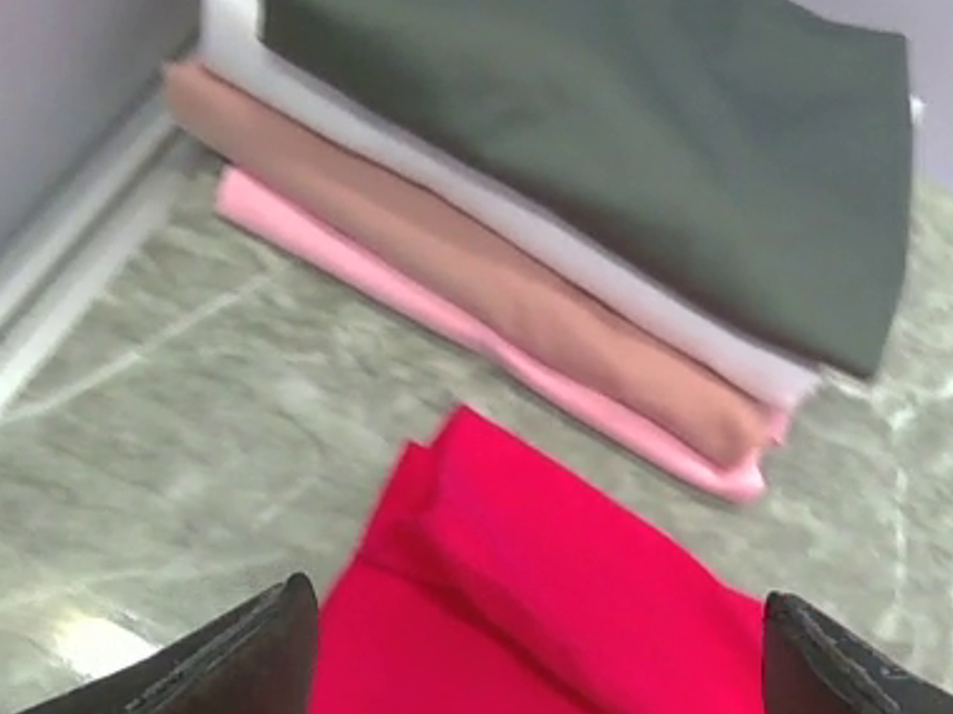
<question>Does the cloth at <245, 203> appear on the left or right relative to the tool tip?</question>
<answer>Left.</answer>
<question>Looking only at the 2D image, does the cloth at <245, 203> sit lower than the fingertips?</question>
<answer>No.</answer>
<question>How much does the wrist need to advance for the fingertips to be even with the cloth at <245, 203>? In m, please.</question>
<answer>0.243 m.</answer>
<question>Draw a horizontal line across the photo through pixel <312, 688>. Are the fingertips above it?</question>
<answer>Yes.</answer>
